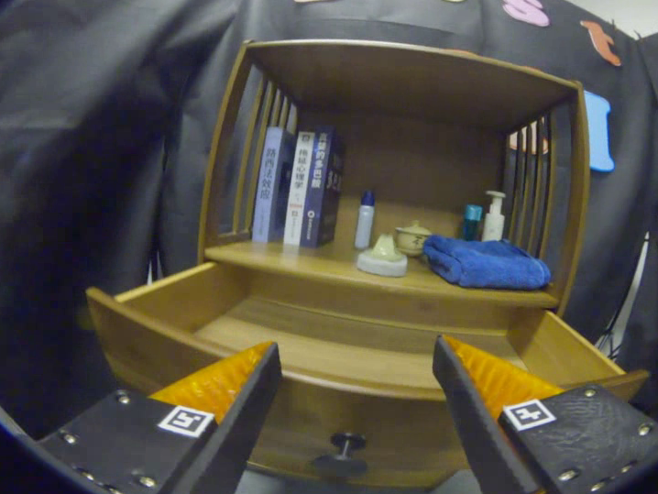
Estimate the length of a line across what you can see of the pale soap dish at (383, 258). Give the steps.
True span: about 6.5 cm
Edges: (364, 251), (407, 259)
Span in pixels = sqrt((407 - 364)^2 + (259 - 251)^2) = 44 px
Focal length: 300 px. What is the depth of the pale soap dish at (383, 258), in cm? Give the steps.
Distance from the camera = focal length * true span / span in pixels = 300 * 6.5 / 44 = 44.3 cm
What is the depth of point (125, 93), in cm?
43.9
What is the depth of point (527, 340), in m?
0.401
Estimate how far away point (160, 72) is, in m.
0.520
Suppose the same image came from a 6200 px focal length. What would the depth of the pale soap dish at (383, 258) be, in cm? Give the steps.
Distance from the camera = focal length * true span / span in pixels = 6200 * 6.5 / 44 = 915.9 cm
